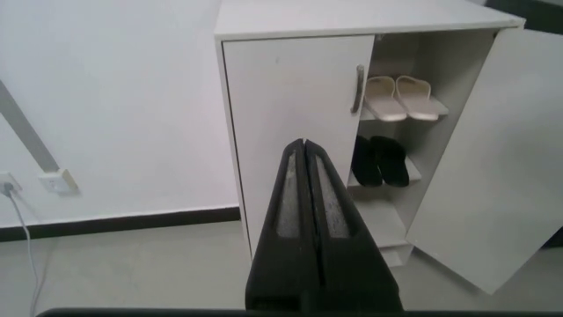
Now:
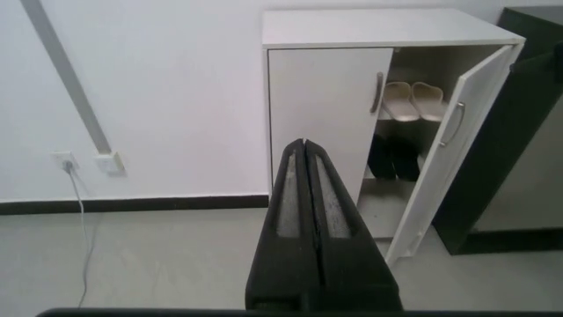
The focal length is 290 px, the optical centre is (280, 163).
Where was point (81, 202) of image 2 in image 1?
[26, 228]
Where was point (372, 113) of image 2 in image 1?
[353, 112]
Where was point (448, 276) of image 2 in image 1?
[442, 285]
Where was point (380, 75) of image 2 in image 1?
[361, 68]
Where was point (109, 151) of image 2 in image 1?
[56, 169]
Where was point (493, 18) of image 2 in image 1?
[481, 1]
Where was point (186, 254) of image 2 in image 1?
[154, 279]
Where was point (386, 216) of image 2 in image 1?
[376, 222]
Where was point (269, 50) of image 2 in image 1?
[224, 42]
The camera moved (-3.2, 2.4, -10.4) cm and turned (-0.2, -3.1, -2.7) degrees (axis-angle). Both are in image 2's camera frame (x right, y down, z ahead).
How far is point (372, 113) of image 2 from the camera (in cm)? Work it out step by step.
Match in image 1: (353, 112)
Lens distortion: small
Without the rotation = (353, 112) rotated by (0.2, 3.1, 2.7) degrees = (372, 114)
Parallax in y = 114 - 113 = 1 px, too small to triangulate
Depth ~ 64.0 cm
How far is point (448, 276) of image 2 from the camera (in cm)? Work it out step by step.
Match in image 1: (442, 285)
Lens distortion: small
Without the rotation = (442, 285) rotated by (0.2, 3.1, 2.7) degrees = (457, 296)
Parallax in y = 296 - 276 = 20 px
Pixels from centre = 296 - 163 = 133 px
Depth = (focal length * move down - pixels from centre * move ahead) / parallax = (290 * 2.4 - 133 * (-10.4)) / 20 = (696 - (-1383.2)) / 20 = 2079.2 / 20 = 104.0 cm
